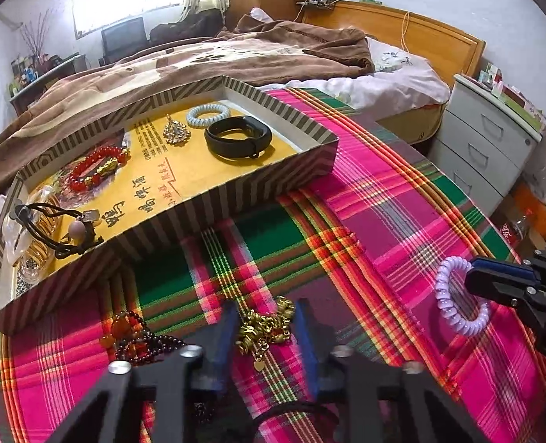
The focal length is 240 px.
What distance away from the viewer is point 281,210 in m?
0.174

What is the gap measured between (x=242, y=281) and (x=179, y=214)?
0.054m

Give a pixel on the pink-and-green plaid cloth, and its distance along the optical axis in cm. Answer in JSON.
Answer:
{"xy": [387, 212], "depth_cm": 17.8}

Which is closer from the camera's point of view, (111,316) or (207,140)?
(111,316)

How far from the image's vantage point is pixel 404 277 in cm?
14.0

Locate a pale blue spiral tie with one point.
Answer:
(208, 114)

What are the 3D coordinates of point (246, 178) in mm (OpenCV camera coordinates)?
(-16, -27, 147)

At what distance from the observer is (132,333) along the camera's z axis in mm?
107

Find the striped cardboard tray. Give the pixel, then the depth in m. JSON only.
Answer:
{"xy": [231, 200], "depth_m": 0.154}

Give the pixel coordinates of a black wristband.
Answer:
[239, 138]

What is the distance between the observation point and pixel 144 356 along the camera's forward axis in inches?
4.00

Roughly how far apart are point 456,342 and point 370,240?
97 millimetres

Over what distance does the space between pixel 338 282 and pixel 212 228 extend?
90mm

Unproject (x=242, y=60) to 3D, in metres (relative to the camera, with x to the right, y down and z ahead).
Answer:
(-0.101, -0.571, 0.703)

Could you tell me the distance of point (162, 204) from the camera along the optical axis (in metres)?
0.172

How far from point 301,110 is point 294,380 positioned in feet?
0.979

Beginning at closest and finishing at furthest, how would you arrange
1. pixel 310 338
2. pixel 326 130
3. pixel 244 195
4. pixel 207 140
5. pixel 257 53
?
1. pixel 310 338
2. pixel 244 195
3. pixel 326 130
4. pixel 207 140
5. pixel 257 53

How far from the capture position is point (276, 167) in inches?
6.13

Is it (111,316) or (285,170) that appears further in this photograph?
(285,170)

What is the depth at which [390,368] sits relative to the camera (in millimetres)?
63

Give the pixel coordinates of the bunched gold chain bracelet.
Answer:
[264, 327]

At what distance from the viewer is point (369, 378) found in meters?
0.059

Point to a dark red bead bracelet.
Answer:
(137, 341)
